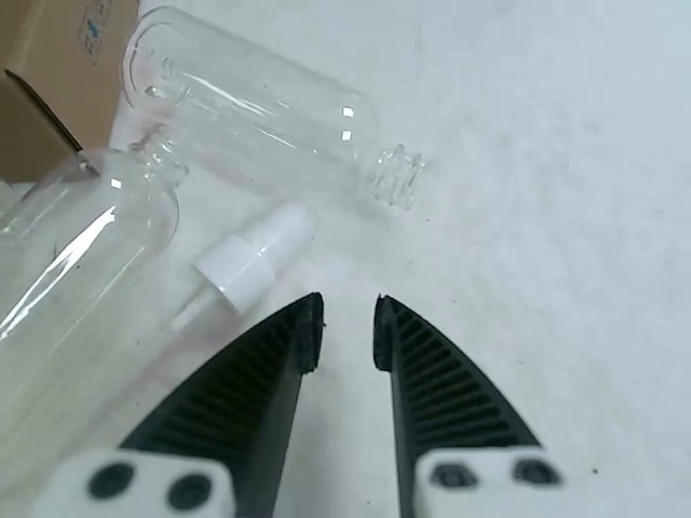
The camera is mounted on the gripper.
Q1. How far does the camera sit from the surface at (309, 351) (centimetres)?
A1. 13

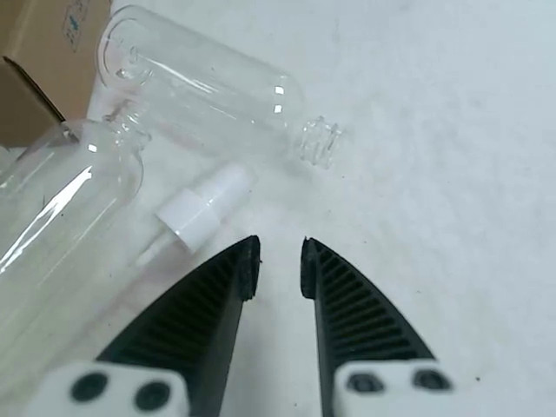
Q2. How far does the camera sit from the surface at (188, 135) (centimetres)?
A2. 20

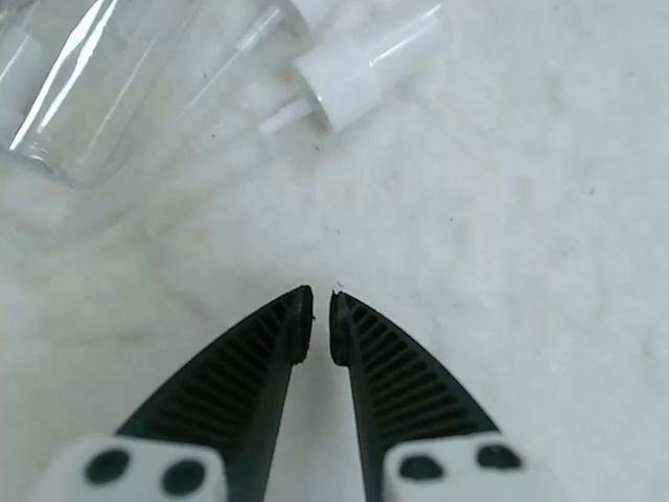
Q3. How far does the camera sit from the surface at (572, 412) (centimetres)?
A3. 13

